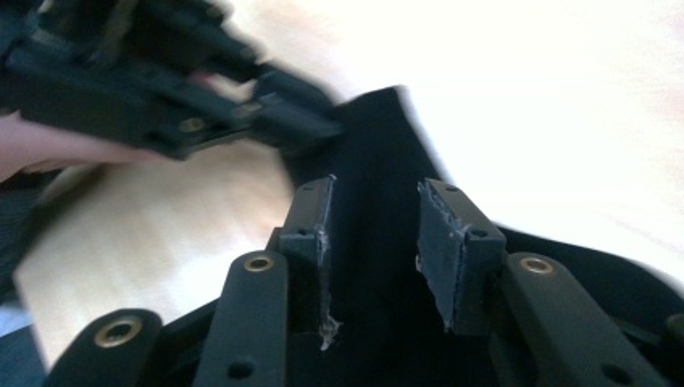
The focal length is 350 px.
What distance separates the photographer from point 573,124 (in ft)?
0.553

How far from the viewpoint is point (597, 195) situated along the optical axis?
15.4 cm

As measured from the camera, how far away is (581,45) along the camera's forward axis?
0.185 m

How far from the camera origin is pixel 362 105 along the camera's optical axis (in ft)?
0.622

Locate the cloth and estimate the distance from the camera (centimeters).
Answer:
(371,184), 17.1 centimeters

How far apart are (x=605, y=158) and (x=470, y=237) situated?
131mm

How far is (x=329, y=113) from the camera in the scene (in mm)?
177

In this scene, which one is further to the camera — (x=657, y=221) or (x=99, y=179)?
(x=99, y=179)

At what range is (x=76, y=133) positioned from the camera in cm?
11.5

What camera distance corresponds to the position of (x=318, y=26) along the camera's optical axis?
0.229 metres

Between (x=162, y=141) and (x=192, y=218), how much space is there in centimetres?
7.5

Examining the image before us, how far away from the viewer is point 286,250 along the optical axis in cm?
7.4

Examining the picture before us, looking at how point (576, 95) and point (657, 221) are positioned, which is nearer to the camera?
point (657, 221)

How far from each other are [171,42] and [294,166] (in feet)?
0.260

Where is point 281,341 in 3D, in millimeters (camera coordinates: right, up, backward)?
(-9, -22, -51)

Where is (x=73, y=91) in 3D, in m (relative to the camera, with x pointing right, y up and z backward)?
(-0.082, 0.031, -0.106)

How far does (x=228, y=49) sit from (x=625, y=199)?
7.37 inches

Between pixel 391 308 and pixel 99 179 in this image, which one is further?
pixel 99 179
